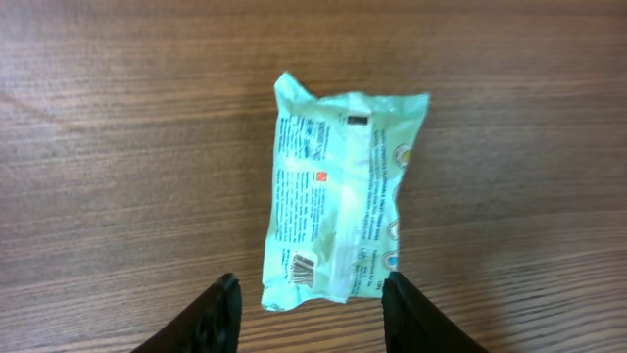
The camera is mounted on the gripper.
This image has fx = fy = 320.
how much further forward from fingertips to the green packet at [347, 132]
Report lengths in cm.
About 6.6 cm.
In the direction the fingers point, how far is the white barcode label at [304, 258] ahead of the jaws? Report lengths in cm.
About 4.7 cm.
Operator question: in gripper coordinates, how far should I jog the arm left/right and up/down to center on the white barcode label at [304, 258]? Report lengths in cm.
Left 0.4 cm; down 2.8 cm.
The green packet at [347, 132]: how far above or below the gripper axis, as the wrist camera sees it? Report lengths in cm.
Up 2.7 cm.
